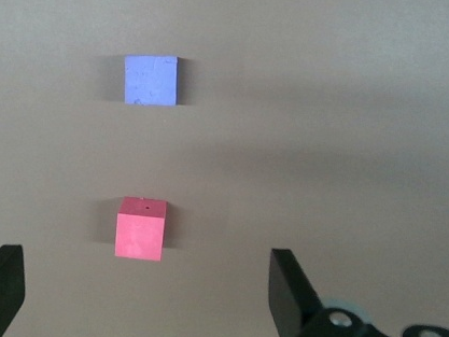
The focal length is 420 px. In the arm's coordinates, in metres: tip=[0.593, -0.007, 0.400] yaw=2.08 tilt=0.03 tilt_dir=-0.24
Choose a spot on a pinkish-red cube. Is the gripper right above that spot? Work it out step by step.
Pinkish-red cube: pixel (140, 214)
Going straight down, the gripper lands at: (173, 126)
Gap right in the picture: about -0.042 m
Gap up in the picture: about -0.105 m
Picture right, in the arm's axes = (cos(yaw), sin(yaw)) = (cos(2.08), sin(2.08)) = (-0.487, 0.873)
Picture up, in the arm's axes = (-sin(yaw), cos(yaw)) = (-0.873, -0.487)
Move = gap right * picture right + gap up * picture up = -0.042 * (-0.487, 0.873) + (-0.105) * (-0.873, -0.487) = (0.112, 0.014) m
Target = tip + move = (0.593, -0.007) + (0.112, 0.014) = (0.705, 0.007) m
Distance to move = sqrt(0.112^2 + 0.014^2) = 0.113 m
Lined up (within 0.02 m)? 0.113 >= 0.02, so no
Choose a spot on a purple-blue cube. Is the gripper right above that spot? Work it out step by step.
Purple-blue cube: pixel (150, 74)
Going straight down, the gripper lands at: (173, 126)
Gap right in the picture: about -0.025 m
Gap up in the picture: about 0.072 m
Picture right, in the arm's axes = (cos(yaw), sin(yaw)) = (cos(2.08), sin(2.08)) = (-0.487, 0.873)
Picture up, in the arm's axes = (-sin(yaw), cos(yaw)) = (-0.873, -0.487)
Move = gap right * picture right + gap up * picture up = -0.025 * (-0.487, 0.873) + 0.072 * (-0.873, -0.487) = (-0.051, -0.057) m
Target = tip + move = (0.593, -0.007) + (-0.051, -0.057) = (0.542, -0.064) m
Distance to move = sqrt((-0.051)^2 + (-0.057)^2) = 0.076 m
Lined up (within 0.02 m)? 0.076 >= 0.02, so no
